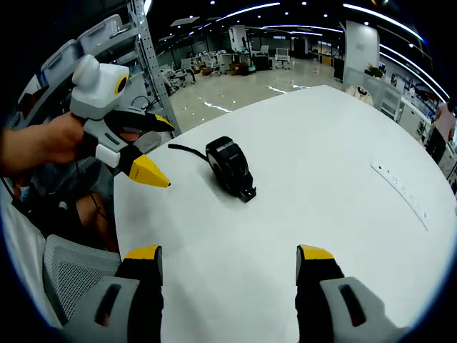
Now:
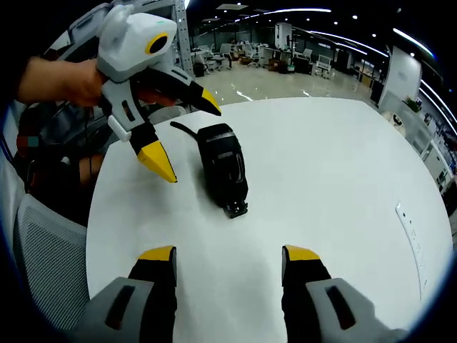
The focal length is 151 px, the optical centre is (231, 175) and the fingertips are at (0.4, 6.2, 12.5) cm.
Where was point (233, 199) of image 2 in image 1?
[243, 188]
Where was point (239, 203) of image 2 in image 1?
[249, 190]
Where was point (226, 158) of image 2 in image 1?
[235, 159]
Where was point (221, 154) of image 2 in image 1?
[231, 157]
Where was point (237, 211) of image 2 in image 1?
[250, 195]
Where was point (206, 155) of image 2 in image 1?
[220, 161]
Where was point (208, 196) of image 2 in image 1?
[224, 192]
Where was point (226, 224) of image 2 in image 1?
[243, 208]
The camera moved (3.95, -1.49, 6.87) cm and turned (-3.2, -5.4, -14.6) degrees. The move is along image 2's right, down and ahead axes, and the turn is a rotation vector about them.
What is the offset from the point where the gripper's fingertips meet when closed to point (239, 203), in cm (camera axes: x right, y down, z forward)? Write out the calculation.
In image 1: (249, 190)
Lens distortion: small
Without the rotation = (249, 190) rotated by (3.2, 5.4, 14.6) degrees = (260, 188)
Disparity in x = 260 - 239 = 21 px
Pixels from centre = 260 - 231 = 29 px
Depth = (focal length × move right - pixels from centre × move ahead) / disparity = (151 × 3.95 - 29 × 6.87) / 21 = (596.45 - 199.23) / 21 = 397.22 / 21 = 18.9 cm
Right of the camera = (x - centre x) × depth / focal length = (239 - 231) × 18.9 / 151 = 1.0 cm
Down from the camera = (y - centre y) × depth / focal length = (203 - 175) × 18.9 / 151 = 3.5 cm
Offset = (right, down, depth) - fingertips = (1.0, 3.5, 18.9) - (0.4, 6.2, 12.5) = (0.6, -2.7, 6.4) cm
Would closing now pinch that exact spot? no
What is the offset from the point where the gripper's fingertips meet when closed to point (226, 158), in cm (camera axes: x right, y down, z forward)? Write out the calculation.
In image 1: (235, 159)
Lens distortion: small
Without the rotation = (235, 159) rotated by (3.2, 5.4, 14.6) degrees = (254, 154)
Disparity in x = 254 - 226 = 28 px
Pixels from centre = 254 - 231 = 23 px
Depth = (focal length × move right - pixels from centre × move ahead) / disparity = (151 × 3.95 - 23 × 6.87) / 28 = (596.45 - 158.01) / 28 = 438.44 / 28 = 15.7 cm
Right of the camera = (x - centre x) × depth / focal length = (226 - 231) × 15.7 / 151 = -0.5 cm
Down from the camera = (y - centre y) × depth / focal length = (158 - 175) × 15.7 / 151 = -1.8 cm
Offset = (right, down, depth) - fingertips = (-0.5, -1.8, 15.7) - (0.4, 6.2, 12.5) = (-0.9, -8.0, 3.2) cm
Would closing now pinch that exact spot? no
